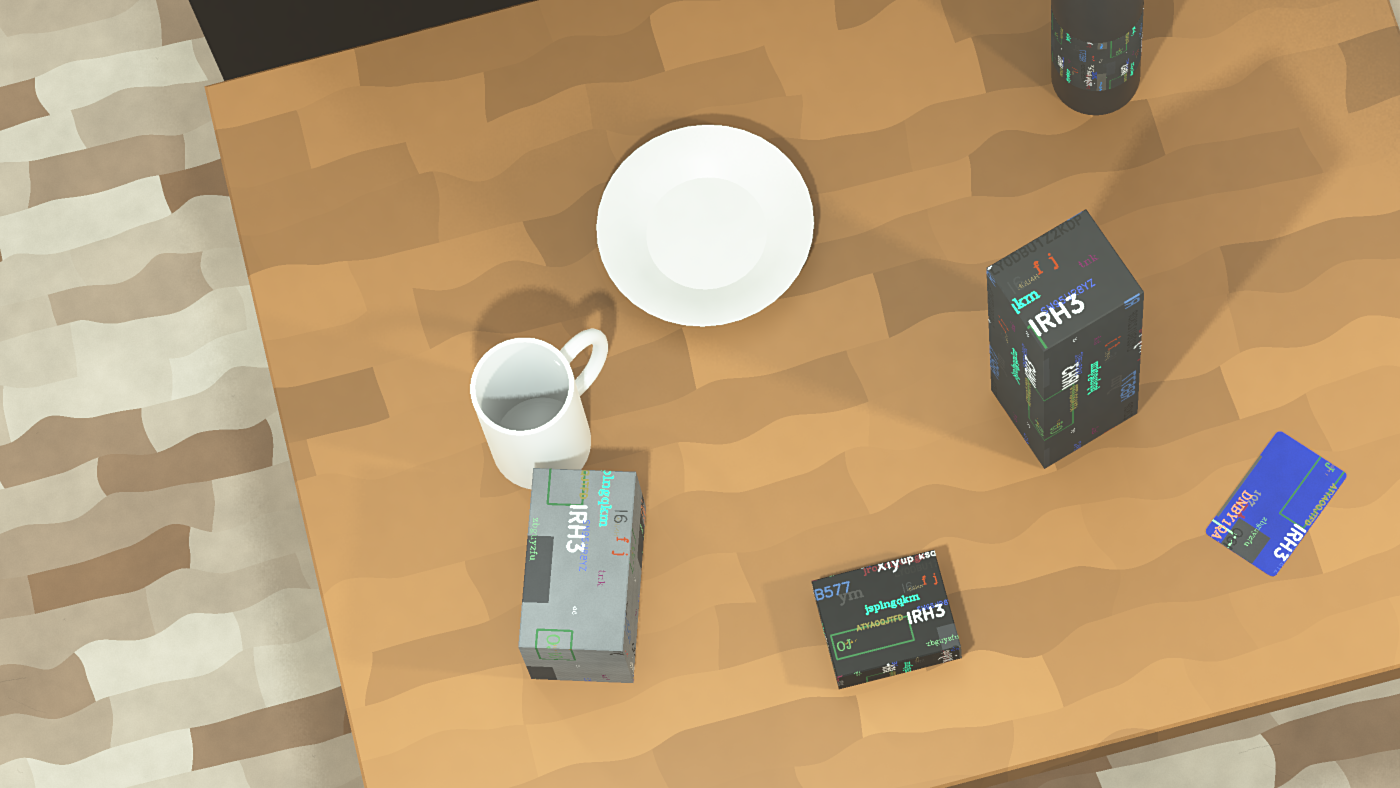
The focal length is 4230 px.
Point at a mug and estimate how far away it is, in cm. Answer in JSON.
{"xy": [536, 404], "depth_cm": 279.1}
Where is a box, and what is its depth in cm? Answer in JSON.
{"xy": [886, 619], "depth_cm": 269.7}
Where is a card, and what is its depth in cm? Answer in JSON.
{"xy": [1276, 503], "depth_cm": 273.0}
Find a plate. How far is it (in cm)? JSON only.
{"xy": [705, 225], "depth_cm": 282.5}
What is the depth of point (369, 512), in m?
2.78
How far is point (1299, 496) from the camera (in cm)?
273.1
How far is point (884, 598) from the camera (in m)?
2.70
